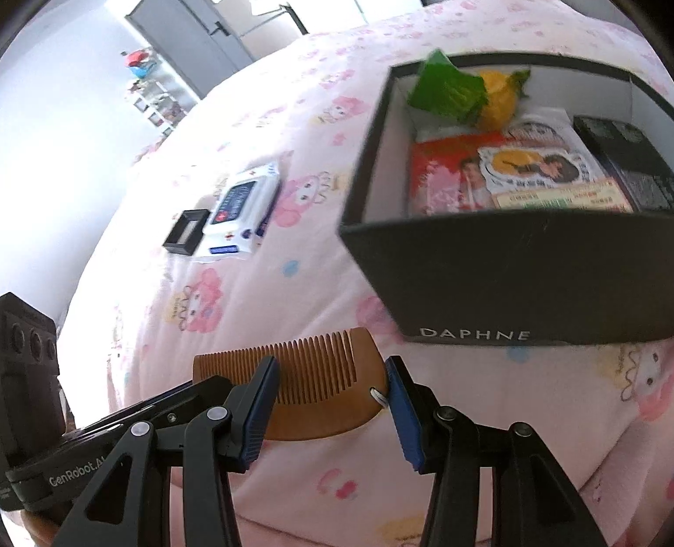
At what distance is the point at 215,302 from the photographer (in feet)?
0.708

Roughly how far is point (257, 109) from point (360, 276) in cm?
48.3

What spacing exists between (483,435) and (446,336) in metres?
0.063

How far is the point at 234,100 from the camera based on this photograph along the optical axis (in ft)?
2.121

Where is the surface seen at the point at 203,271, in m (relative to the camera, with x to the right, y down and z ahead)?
(-0.131, -0.004, 0.244)

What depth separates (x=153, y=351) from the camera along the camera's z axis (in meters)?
0.213

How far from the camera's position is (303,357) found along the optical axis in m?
0.112

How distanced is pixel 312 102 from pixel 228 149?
0.515ft

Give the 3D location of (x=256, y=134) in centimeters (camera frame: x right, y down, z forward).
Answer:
(-12.7, -22.6, 38.0)

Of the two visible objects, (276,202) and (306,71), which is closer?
(276,202)

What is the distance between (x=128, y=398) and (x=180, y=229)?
0.213 m

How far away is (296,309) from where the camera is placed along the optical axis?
0.178 m

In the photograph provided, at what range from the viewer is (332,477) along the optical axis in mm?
111

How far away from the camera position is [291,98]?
0.418 m

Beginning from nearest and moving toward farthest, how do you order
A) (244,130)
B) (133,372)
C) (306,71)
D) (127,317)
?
(133,372)
(127,317)
(244,130)
(306,71)

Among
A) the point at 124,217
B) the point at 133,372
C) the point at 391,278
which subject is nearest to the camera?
the point at 391,278

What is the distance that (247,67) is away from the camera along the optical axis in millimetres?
891

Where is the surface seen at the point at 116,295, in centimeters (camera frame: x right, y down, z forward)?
(-33.9, 2.7, 31.2)

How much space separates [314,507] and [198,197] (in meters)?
0.376

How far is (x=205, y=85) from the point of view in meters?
2.062

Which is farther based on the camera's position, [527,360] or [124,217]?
[124,217]

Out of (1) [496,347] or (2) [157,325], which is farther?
(2) [157,325]

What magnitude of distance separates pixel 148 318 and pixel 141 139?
2387mm
